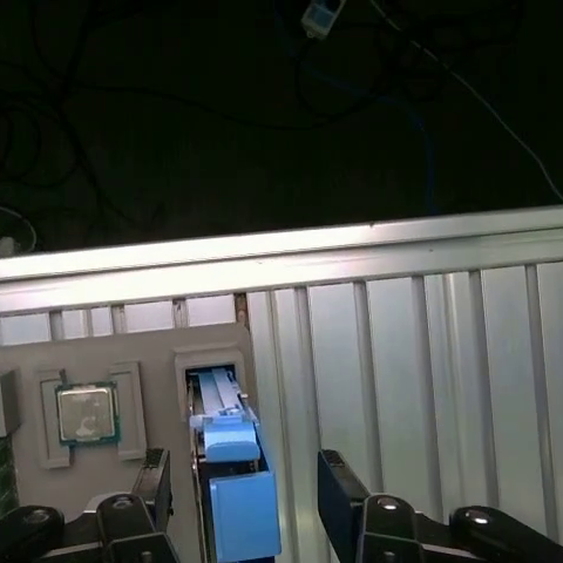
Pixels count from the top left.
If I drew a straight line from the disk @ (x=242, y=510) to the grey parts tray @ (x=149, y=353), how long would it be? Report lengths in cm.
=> Around 15.9 centimetres.
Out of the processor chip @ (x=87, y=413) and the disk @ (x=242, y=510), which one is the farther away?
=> That's the processor chip.
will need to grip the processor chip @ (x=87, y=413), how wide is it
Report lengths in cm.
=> About 3.5 centimetres.
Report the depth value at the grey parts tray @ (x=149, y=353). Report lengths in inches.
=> Somewhere near 11.5 inches.
